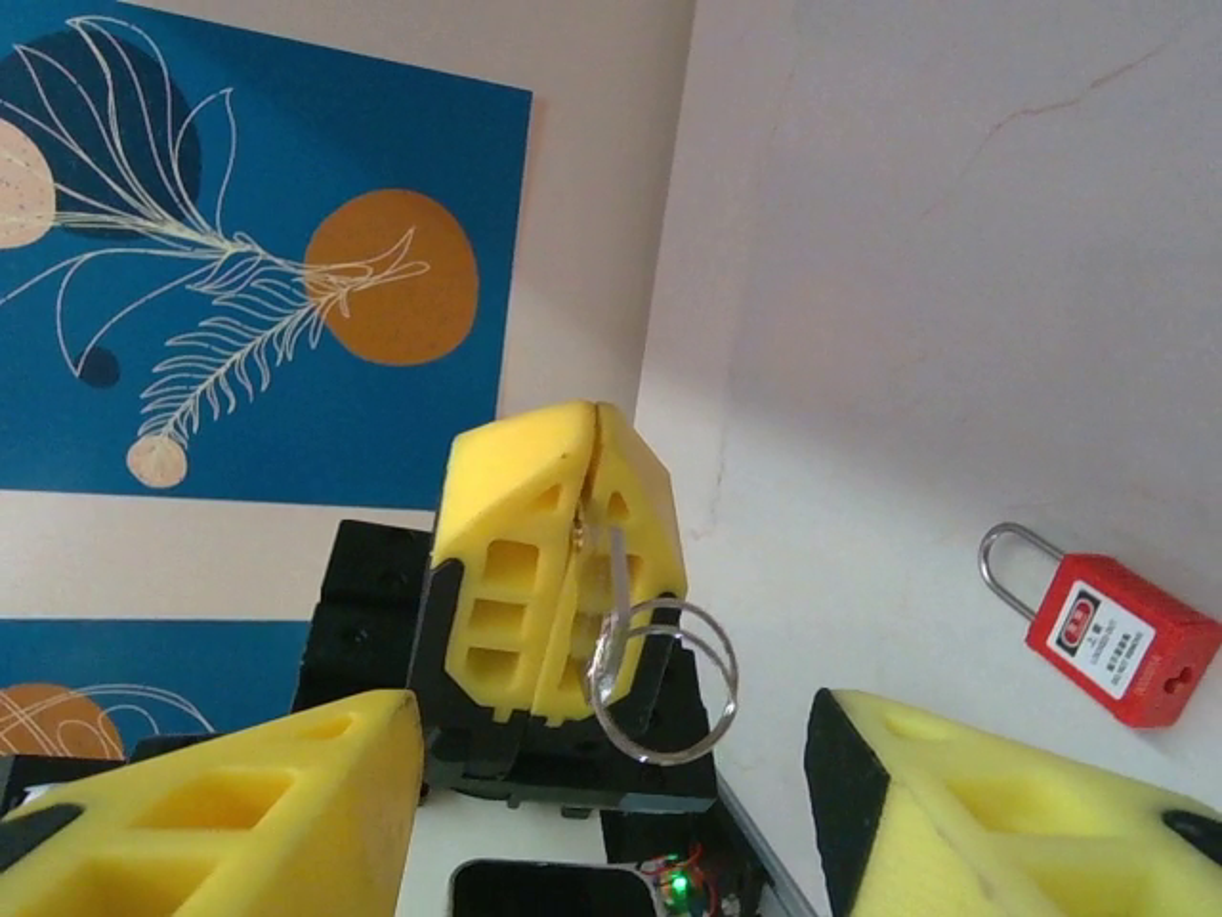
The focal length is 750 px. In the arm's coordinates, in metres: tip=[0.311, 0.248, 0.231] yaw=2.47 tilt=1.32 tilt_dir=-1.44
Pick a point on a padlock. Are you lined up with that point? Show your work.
Padlock: at (1117, 635)
Going straight down, the gripper lands: right of the picture
Offset right in the picture ≈ -0.086 m
Offset up in the picture ≈ 0.018 m
Picture right, in the arm's axes = (cos(yaw), sin(yaw)) = (cos(2.47), sin(2.47)) = (-0.783, 0.622)
Picture up, in the arm's axes = (-sin(yaw), cos(yaw)) = (-0.622, -0.783)
Move = offset right · picture right + offset up · picture up = -0.086 · (-0.783, 0.622) + 0.018 · (-0.622, -0.783) = (0.056, -0.068) m
Target = tip + move = (0.311, 0.248) + (0.056, -0.068) = (0.367, 0.180) m
Distance to move = √(0.056² + (-0.068)²) = 0.088 m
Lined up (within 0.02 m)? 0.088 ≥ 0.02, so no
